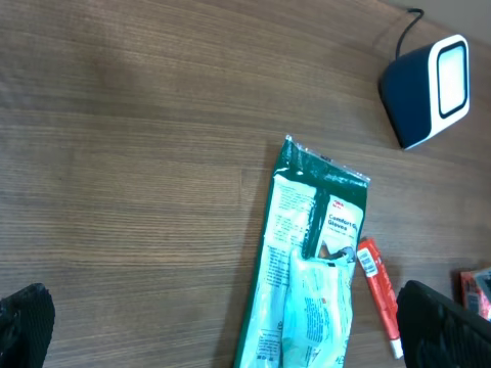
Which direction in the image should the packet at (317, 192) move to be in line with the gripper? Say right or left.
Left

Would the barcode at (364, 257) need to be nudged right or left to be horizontally centred in the image?
Left

which way does the packet move in the image to get to the barcode, up or down?
Down

